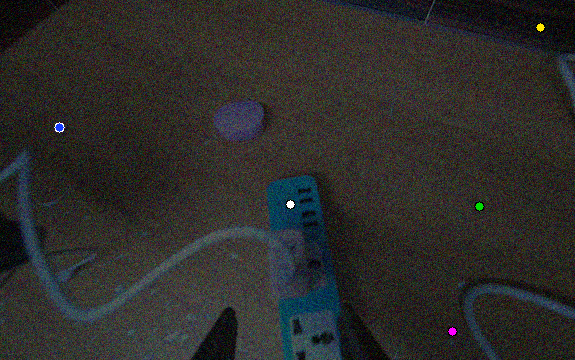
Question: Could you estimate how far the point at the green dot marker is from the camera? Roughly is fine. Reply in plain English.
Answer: The range from the camera to the point at the green dot marker is 235 mm.

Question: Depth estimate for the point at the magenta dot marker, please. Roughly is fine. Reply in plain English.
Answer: The distance between the lens and the point at the magenta dot marker is 192 mm.

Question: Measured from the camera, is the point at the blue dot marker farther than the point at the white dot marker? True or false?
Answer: true

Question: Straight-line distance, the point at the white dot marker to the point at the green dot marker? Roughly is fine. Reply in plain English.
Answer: The distance separating the point at the white dot marker and the point at the green dot marker is roughly 190 mm.

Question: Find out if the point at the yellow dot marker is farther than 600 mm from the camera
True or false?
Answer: false

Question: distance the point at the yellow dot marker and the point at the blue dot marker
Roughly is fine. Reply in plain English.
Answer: Measured point to point, the point at the yellow dot marker and the point at the blue dot marker are 680 mm apart.

